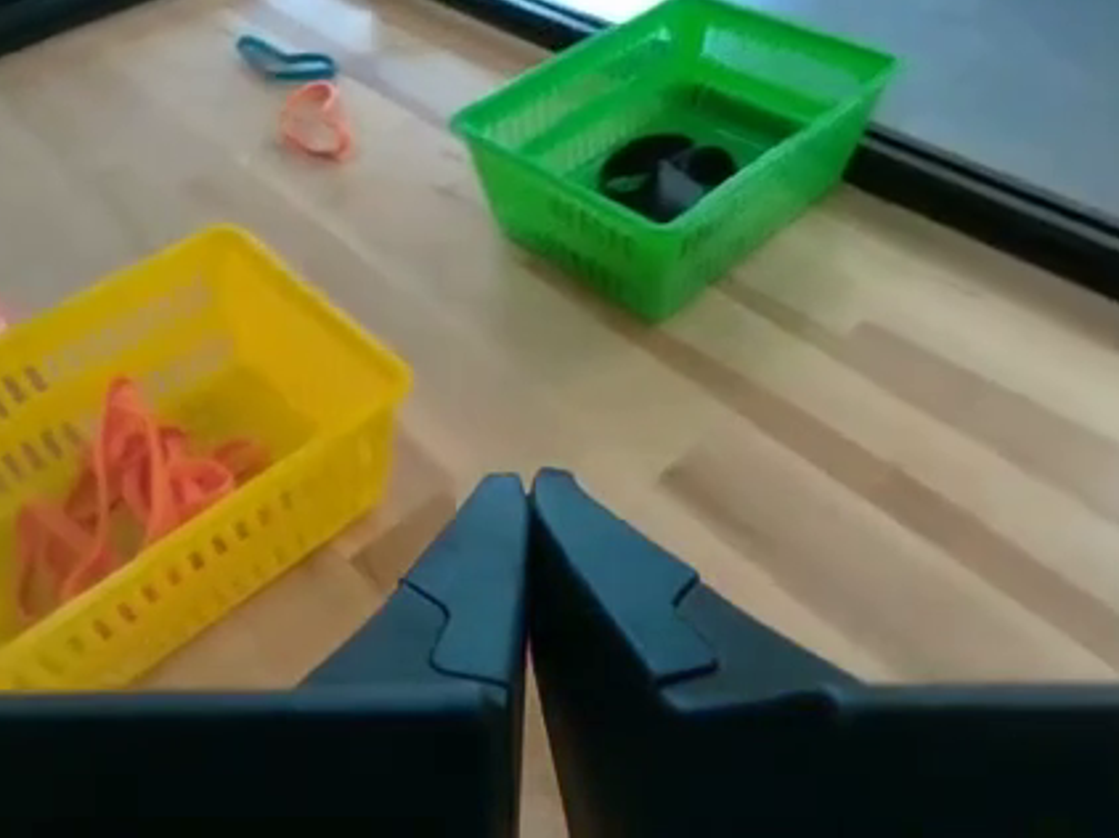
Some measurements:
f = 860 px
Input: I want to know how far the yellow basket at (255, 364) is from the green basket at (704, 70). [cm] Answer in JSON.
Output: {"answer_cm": 25.2}
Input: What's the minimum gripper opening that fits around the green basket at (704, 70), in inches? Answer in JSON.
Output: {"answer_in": 6.3}
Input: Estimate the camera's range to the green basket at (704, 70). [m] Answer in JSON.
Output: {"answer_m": 0.407}
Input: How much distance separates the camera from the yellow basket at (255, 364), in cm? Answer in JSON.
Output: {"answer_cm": 32.4}
